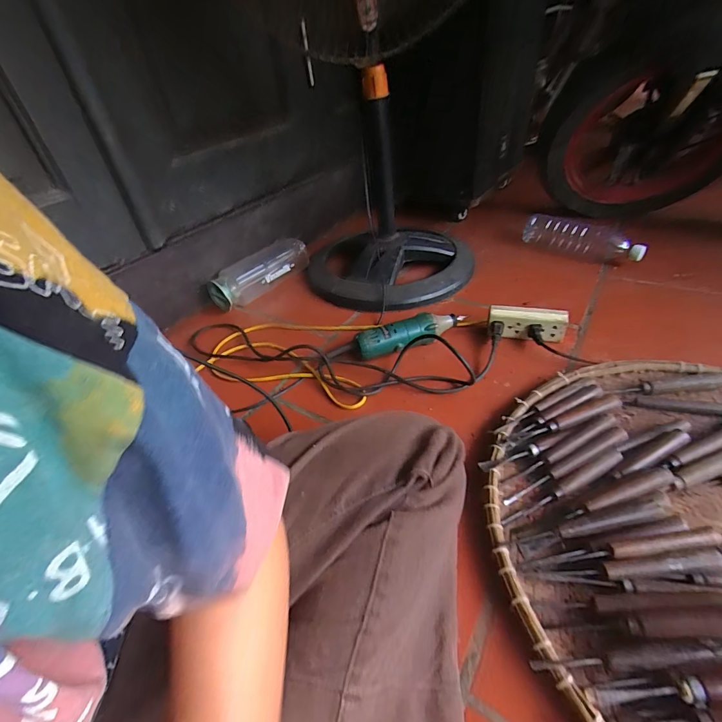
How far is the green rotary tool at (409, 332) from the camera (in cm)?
69.0
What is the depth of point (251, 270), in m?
0.862
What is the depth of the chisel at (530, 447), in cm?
47.4
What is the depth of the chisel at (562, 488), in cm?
44.9
